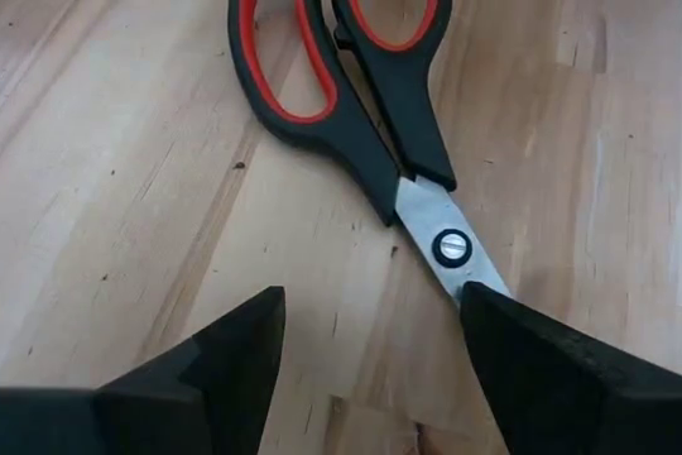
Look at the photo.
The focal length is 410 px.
Euclidean distance to the pivot at (452,248) from fingertips:
26 millimetres
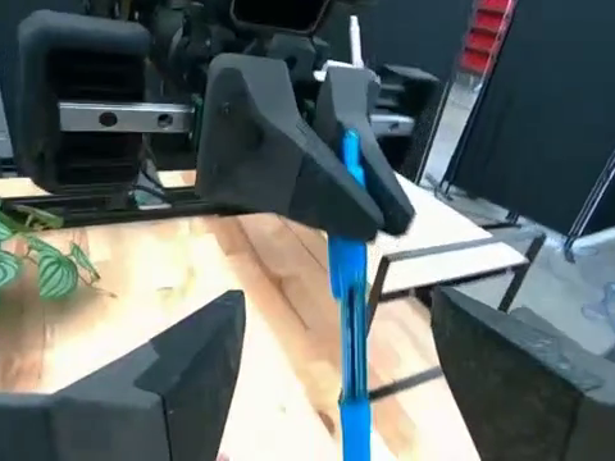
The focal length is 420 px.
Euclidean distance to the blue pen at (349,277) from fingertips:
27 millimetres
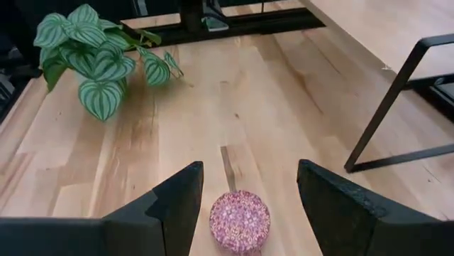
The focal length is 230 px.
Euclidean distance to the small pink speckled bowl at (240,220) from fingertips:
138 millimetres
